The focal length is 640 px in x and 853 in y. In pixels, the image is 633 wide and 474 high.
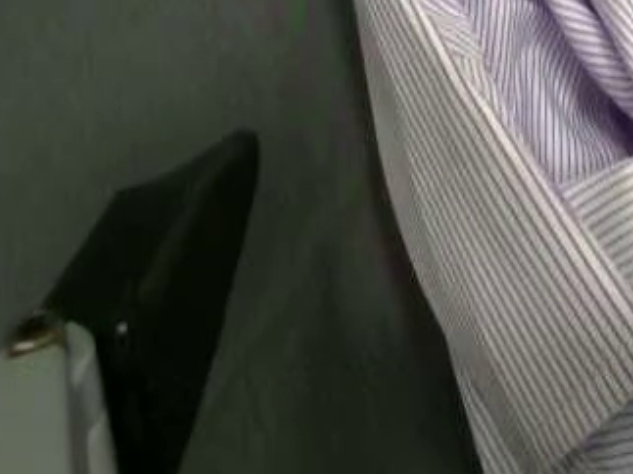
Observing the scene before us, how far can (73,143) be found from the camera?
16.4cm

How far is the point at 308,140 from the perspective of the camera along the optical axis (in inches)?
7.29

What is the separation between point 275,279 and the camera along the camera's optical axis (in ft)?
0.582

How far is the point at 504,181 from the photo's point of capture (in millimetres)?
144

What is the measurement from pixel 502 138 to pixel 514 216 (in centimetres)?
1.4

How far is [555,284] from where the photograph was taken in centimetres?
14.1

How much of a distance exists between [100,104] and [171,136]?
1.8cm

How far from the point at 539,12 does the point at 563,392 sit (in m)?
0.091

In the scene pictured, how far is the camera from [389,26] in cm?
15.7

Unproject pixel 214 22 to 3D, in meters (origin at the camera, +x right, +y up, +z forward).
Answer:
(-0.028, 0.045, 0.181)

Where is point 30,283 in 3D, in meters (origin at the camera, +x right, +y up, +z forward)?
(-0.065, -0.007, 0.158)

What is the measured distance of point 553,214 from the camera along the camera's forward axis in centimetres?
13.9

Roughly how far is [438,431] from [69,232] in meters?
0.106

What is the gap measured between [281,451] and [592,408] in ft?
0.260

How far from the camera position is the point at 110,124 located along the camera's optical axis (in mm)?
168

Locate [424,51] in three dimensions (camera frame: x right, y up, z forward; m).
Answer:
(0.026, 0.034, 0.151)

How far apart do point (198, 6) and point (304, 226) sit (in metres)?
0.054

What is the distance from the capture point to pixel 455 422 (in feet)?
0.616
